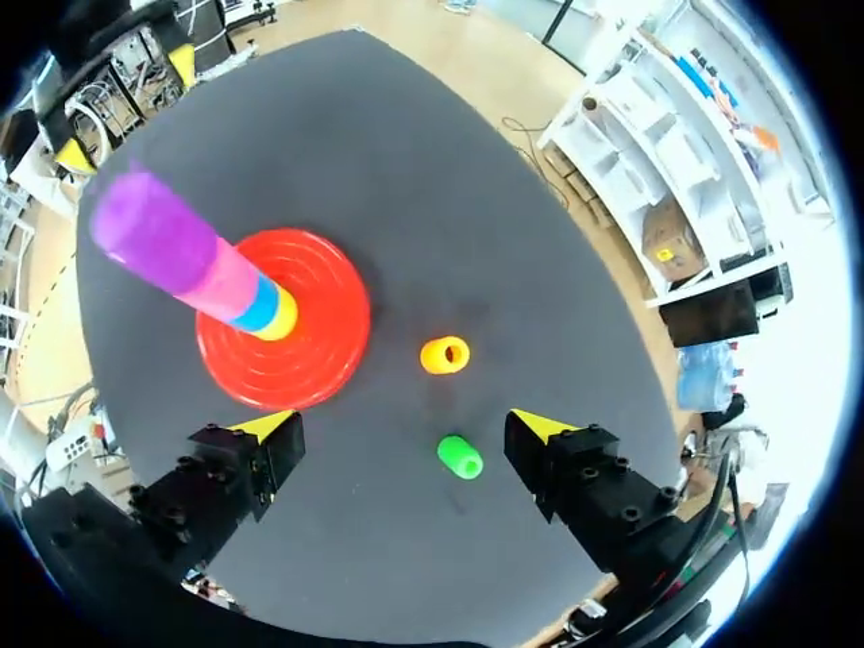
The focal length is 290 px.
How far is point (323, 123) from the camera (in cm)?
29.7
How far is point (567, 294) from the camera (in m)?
0.306
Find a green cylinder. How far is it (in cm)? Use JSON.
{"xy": [456, 452], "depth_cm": 21.8}
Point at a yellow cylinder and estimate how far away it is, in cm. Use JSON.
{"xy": [442, 354], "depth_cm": 21.5}
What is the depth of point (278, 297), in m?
0.189
